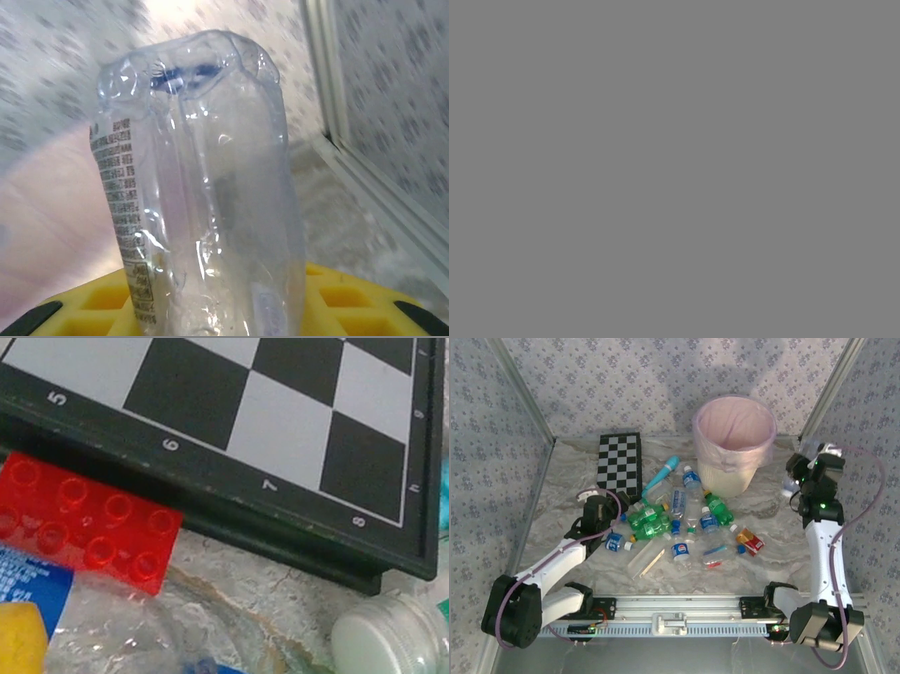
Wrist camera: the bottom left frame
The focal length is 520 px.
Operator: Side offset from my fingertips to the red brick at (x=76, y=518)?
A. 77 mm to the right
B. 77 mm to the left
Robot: B.
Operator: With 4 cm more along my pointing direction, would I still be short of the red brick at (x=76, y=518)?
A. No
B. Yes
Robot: B.
